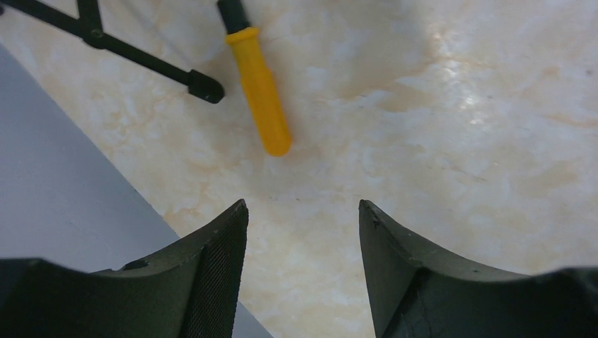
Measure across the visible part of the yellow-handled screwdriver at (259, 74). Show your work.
Real span: about 1.6 cm
Endpoints: (241, 80), (270, 71)
Apparent span = sqrt((270 - 241)^2 + (80 - 71)^2) = 30 px
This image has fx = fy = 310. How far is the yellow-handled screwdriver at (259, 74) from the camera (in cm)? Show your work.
Depth = focal length * real span / apparent span = 310 * 1.6 / 30 = 16.5 cm
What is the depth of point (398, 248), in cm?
8.7
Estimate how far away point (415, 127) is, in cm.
17.0
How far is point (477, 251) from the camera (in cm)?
19.6
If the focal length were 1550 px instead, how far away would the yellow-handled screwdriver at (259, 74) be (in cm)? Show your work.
Depth = focal length * real span / apparent span = 1550 * 1.6 / 30 = 82.7 cm
